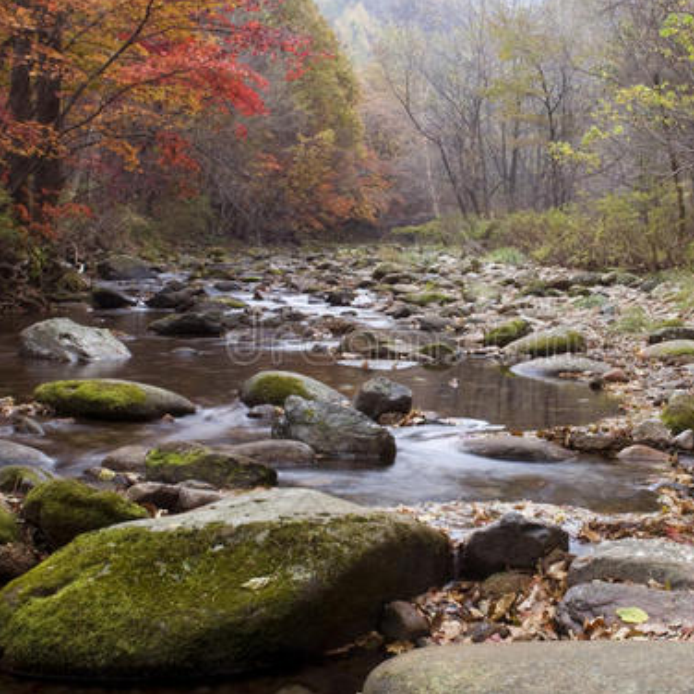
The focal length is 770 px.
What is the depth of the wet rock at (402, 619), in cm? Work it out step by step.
Endpoints: (379, 625), (430, 625)
Actual size ≈ 20.1 cm
Apparent size = 430 − 379 = 51 px
Distance = focal length × actual size ÷ apparent size = 770 × 20.1 ÷ 51 = 303.5 cm
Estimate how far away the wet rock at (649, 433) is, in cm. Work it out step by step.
Endpoints: (631, 434), (671, 434)
Actual size ≈ 31.0 cm
Apparent size = 671 − 631 = 40 px
Distance = focal length × actual size ÷ apparent size = 770 × 31.0 ÷ 40 = 596.8 cm
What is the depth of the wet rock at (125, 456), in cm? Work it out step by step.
Endpoints: (102, 458), (147, 458)
Actual size ≈ 29.0 cm
Apparent size = 147 − 102 = 45 px
Distance = focal length × actual size ÷ apparent size = 770 × 29.0 ÷ 45 = 496.2 cm
